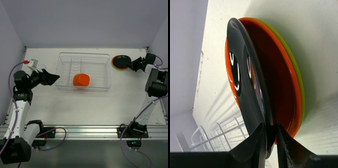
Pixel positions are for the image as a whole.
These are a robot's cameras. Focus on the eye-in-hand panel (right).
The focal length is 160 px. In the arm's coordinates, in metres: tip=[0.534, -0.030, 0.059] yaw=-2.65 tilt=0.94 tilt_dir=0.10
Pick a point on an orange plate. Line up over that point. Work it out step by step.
Orange plate: at (277, 73)
Where the gripper would land: (288, 110)
Gap right in the picture ≈ -0.023 m
Gap up in the picture ≈ 0.032 m
Picture right, in the arm's axes = (cos(yaw), sin(yaw)) = (cos(-2.65), sin(-2.65)) = (-0.882, -0.472)
Picture up, in the arm's axes = (-sin(yaw), cos(yaw)) = (0.472, -0.882)
Move = gap right × picture right + gap up × picture up = -0.023 × (-0.882, -0.472) + 0.032 × (0.472, -0.882) = (0.035, -0.017) m
Goal = tip + move = (0.534, -0.030) + (0.035, -0.017) = (0.569, -0.047) m
Distance to move = √(0.035² + (-0.017)²) = 0.039 m
Lined up already (within 0.02 m)? 0.039 ≥ 0.02, so no
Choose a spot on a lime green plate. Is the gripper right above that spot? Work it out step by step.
Lime green plate: at (295, 69)
Where the gripper would land: (288, 110)
Gap right in the picture ≈ -0.001 m
Gap up in the picture ≈ 0.043 m
Picture right, in the arm's axes = (cos(yaw), sin(yaw)) = (cos(-2.65), sin(-2.65)) = (-0.882, -0.472)
Picture up, in the arm's axes = (-sin(yaw), cos(yaw)) = (0.472, -0.882)
Move = gap right × picture right + gap up × picture up = -0.001 × (-0.882, -0.472) + 0.043 × (0.472, -0.882) = (0.021, -0.037) m
Goal = tip + move = (0.534, -0.030) + (0.021, -0.037) = (0.555, -0.067) m
Distance to move = √(0.021² + (-0.037)²) = 0.043 m
Lined up (within 0.02 m)? 0.043 ≥ 0.02, so no
